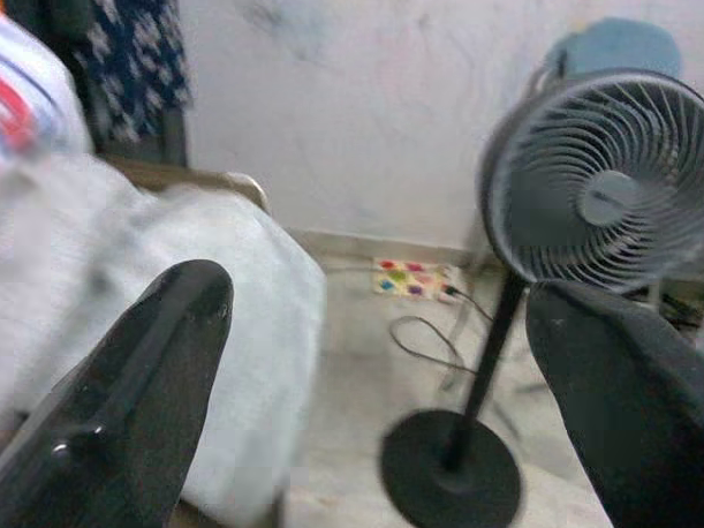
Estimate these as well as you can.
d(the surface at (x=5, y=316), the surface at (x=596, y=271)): 58.1 centimeters
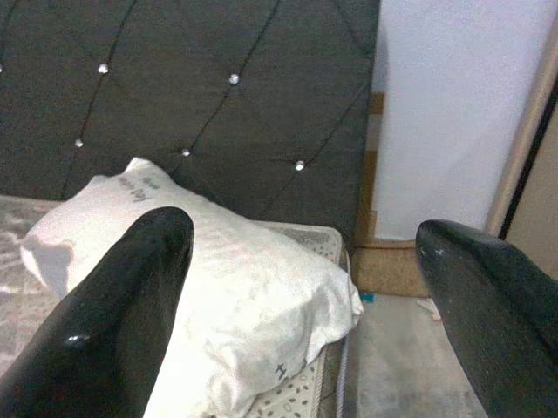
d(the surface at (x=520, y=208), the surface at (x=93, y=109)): 116.6 centimeters
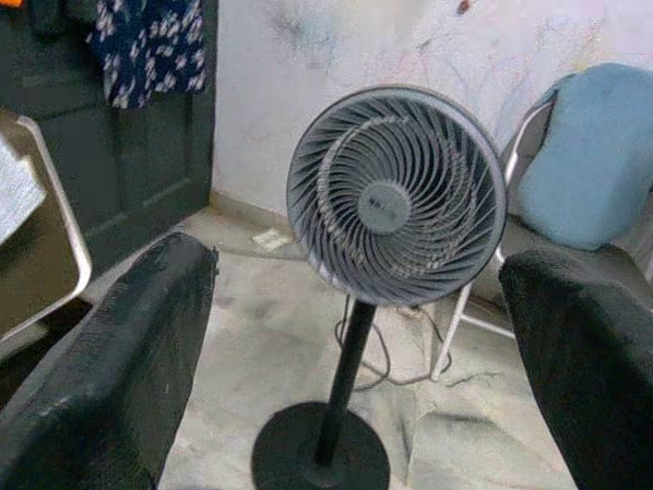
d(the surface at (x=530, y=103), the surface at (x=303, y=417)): 100.1 centimeters
